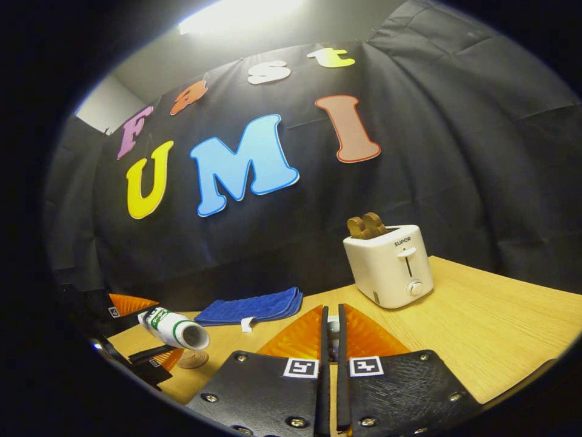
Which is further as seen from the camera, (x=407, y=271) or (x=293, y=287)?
(x=293, y=287)

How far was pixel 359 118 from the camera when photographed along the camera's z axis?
59.6 centimetres

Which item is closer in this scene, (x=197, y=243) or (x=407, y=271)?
(x=407, y=271)

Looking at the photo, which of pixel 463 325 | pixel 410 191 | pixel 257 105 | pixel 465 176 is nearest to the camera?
pixel 463 325

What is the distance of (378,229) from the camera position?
372 mm

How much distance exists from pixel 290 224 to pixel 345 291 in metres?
0.272

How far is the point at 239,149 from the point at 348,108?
427 mm

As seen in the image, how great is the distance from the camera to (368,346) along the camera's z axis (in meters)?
0.072

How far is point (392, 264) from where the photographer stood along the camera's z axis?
0.900 feet

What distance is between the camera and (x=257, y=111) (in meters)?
0.624

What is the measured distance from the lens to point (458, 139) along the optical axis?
1.230 ft

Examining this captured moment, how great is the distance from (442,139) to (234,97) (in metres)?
0.803

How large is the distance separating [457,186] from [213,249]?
785 mm

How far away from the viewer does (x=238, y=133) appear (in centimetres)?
61.6

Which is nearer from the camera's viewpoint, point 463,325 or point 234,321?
point 463,325

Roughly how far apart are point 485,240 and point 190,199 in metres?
0.925

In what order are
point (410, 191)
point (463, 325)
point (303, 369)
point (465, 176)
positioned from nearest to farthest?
point (303, 369) < point (463, 325) < point (465, 176) < point (410, 191)

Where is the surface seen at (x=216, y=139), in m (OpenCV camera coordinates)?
(-0.271, -0.309, 0.598)

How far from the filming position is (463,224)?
39.8 cm

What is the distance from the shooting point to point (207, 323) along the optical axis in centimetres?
45.2

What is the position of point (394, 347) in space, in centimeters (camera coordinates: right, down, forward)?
(4.7, 7.3, 6.6)

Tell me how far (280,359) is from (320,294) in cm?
52.0

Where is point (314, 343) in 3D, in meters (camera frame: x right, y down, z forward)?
(0.009, 0.074, 0.082)
